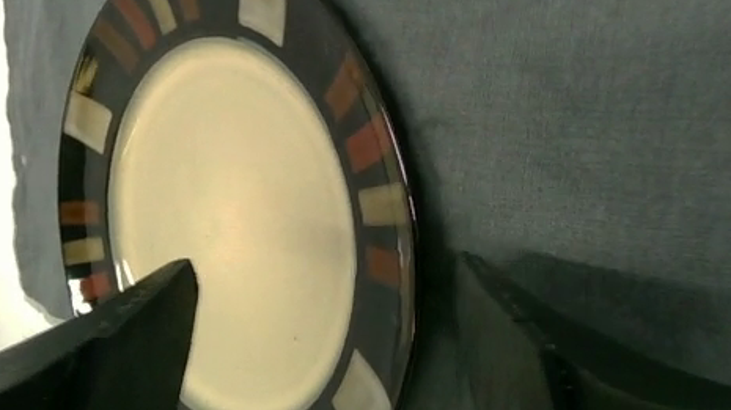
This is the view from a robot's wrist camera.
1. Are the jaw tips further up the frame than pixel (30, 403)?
yes
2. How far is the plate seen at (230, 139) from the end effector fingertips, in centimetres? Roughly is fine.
11 cm
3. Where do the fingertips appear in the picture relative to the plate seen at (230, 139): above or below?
below
